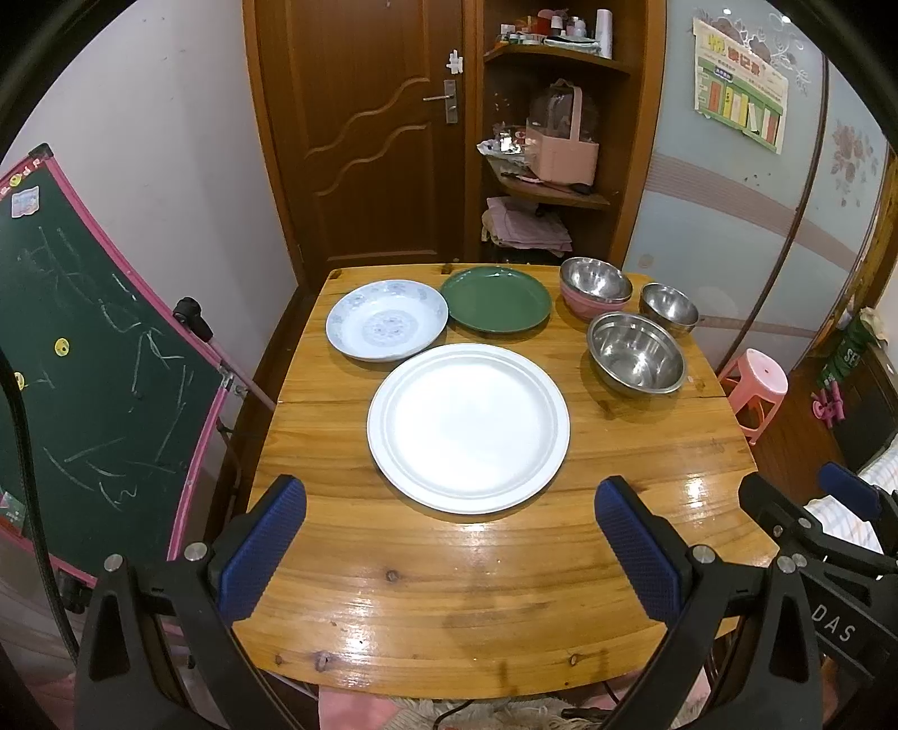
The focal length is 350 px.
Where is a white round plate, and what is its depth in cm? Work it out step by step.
Position in the image: (385, 320)
Edges: (325, 326), (448, 315)
Span in the image = √((448 - 325)² + (326 - 315)²) = 123 px
True span ≈ 18.0 cm
Distance = focal length · true span / span in the image = 350 · 18.0 / 123 = 51.2 cm
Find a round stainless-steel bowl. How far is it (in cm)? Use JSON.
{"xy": [665, 305], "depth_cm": 49.3}
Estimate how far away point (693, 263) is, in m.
0.859
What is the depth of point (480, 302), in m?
0.538
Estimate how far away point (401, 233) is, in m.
1.489
